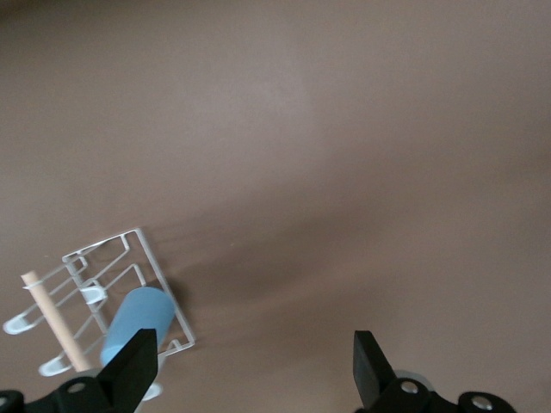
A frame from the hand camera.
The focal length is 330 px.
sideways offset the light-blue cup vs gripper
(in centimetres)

left 18.6 centimetres

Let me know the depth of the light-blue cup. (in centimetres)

49.5 centimetres

